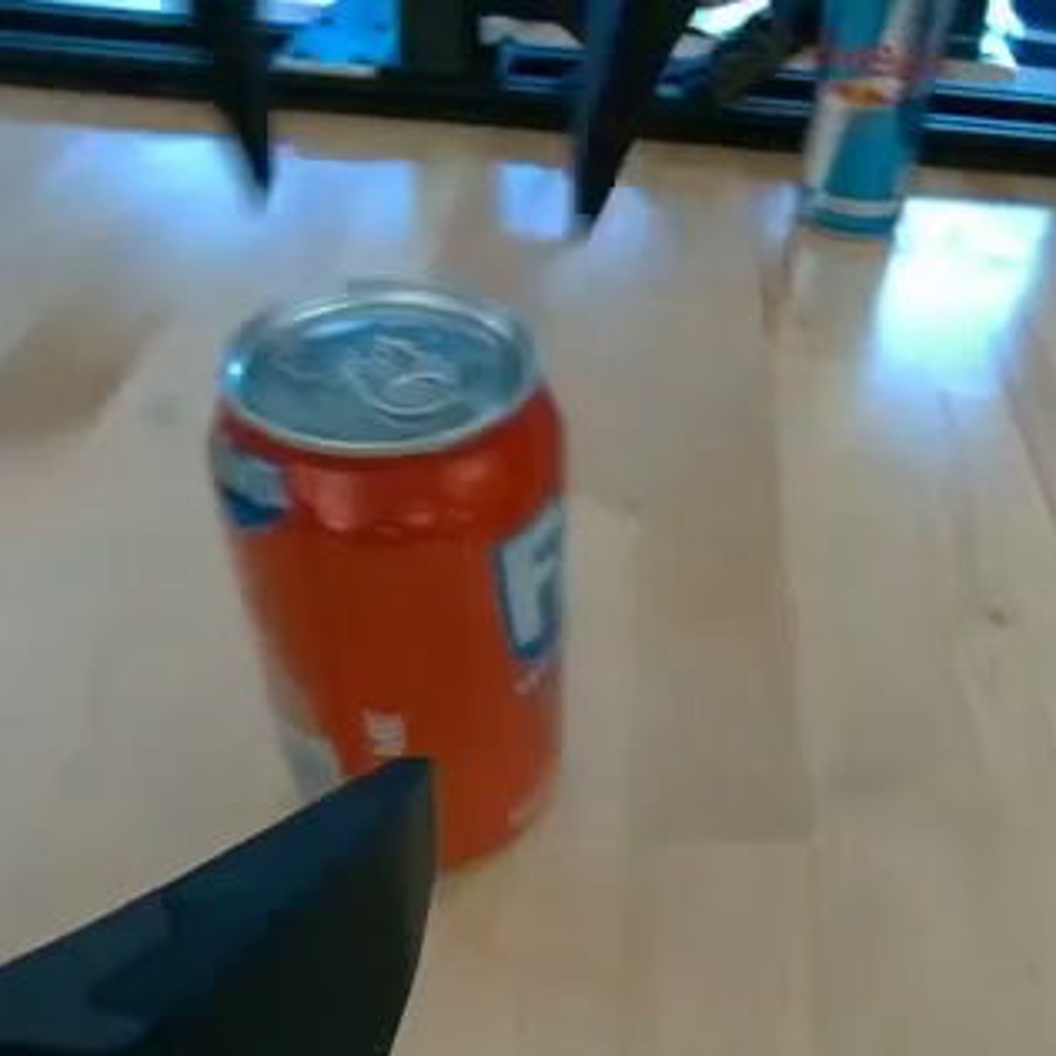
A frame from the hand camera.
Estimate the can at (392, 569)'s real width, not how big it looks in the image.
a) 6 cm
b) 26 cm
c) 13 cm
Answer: a
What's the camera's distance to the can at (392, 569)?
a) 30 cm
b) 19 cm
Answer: b
